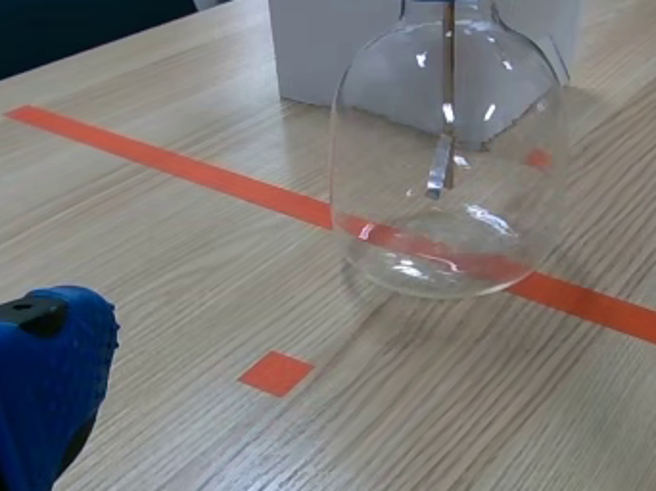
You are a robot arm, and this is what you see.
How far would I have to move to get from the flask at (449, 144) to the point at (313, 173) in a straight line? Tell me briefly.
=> ~16.0 centimetres
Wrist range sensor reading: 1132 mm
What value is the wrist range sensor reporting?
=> The wrist range sensor reports 1132 mm.
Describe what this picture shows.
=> A clear, rounded glass vessel stands on a light wood-grain table marked with orange-red tape, with a pale grey box-like object behind it and part of a blue gripper at the left edge.
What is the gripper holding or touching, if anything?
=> Nothing that can be seen
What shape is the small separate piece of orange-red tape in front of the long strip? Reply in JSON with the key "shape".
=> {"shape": "square"}
